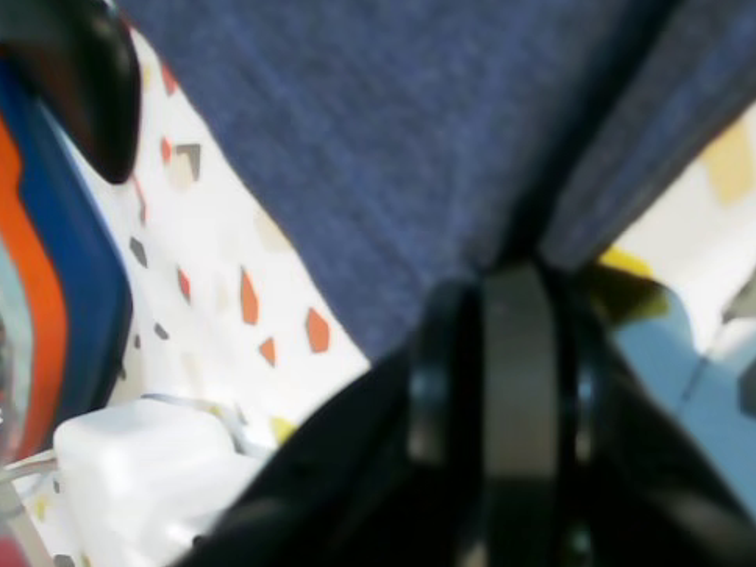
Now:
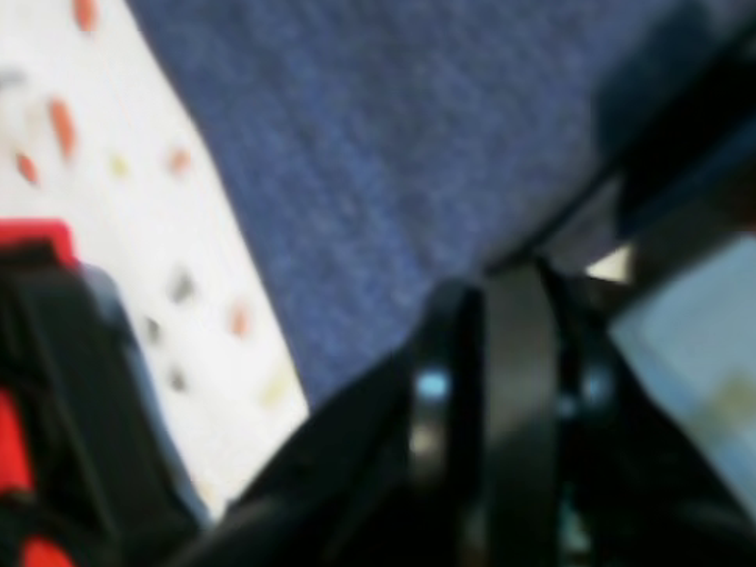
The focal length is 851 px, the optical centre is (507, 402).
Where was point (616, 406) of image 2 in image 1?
on the gripper
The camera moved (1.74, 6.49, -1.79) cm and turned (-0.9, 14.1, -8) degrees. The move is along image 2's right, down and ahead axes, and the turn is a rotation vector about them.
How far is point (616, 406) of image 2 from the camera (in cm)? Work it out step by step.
In image 1: it moves with the camera, so can't triangulate
Estimated depth ~ 9.1 cm
